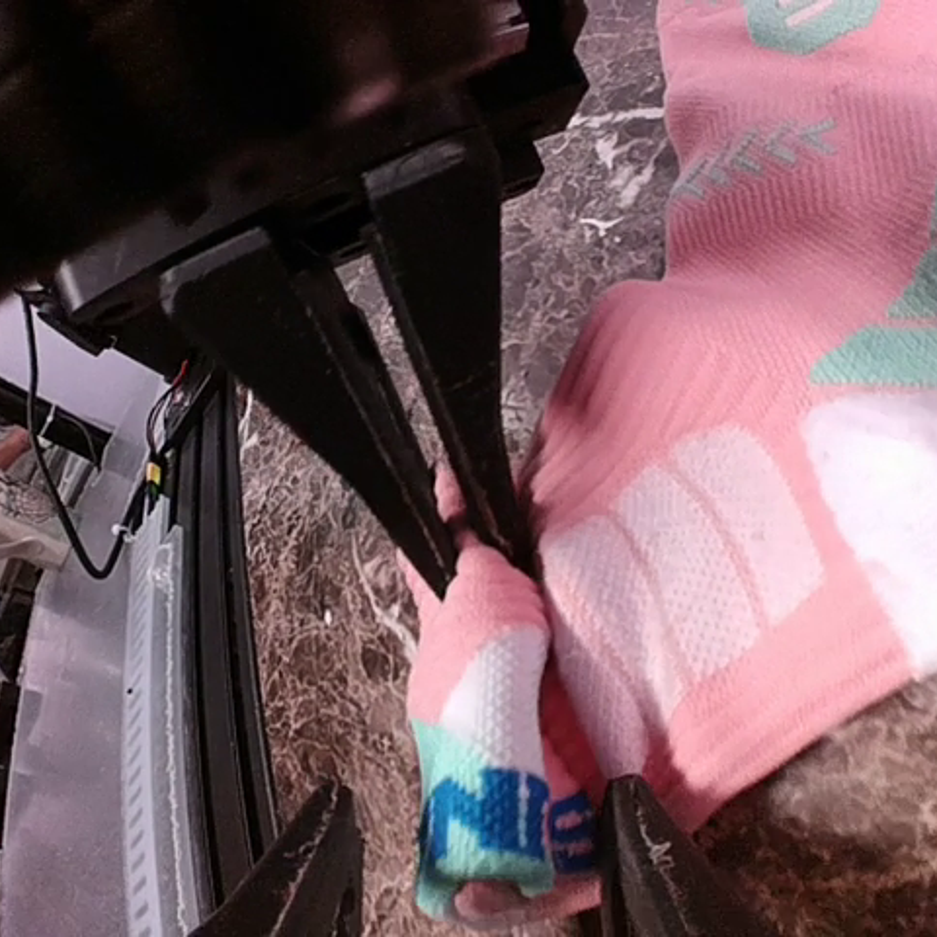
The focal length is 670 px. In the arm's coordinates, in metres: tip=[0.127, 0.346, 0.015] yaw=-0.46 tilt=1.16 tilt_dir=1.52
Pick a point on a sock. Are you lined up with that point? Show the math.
Sock: pixel (803, 479)
Spot straight below the gripper: (482, 808)
Error right in the image ≈ 0.054 m
Error up in the image ≈ 0.041 m
Image right, in the arm's axes = (cos(yaw), sin(yaw)) = (cos(-0.46), sin(-0.46)) = (0.896, -0.444)
Image up, in the arm's axes = (-sin(yaw), cos(yaw)) = (0.444, 0.896)
Move = error right · image right + error up · image up = 0.054 · (0.896, -0.444) + 0.041 · (0.444, 0.896) = (0.067, 0.013) m
New position = tip + move = (0.127, 0.346) + (0.067, 0.013) = (0.194, 0.359) m
Distance to move = √(0.067² + 0.013²) = 0.068 m
Lined up (within 0.02 m)? 0.068 ≥ 0.02, so no
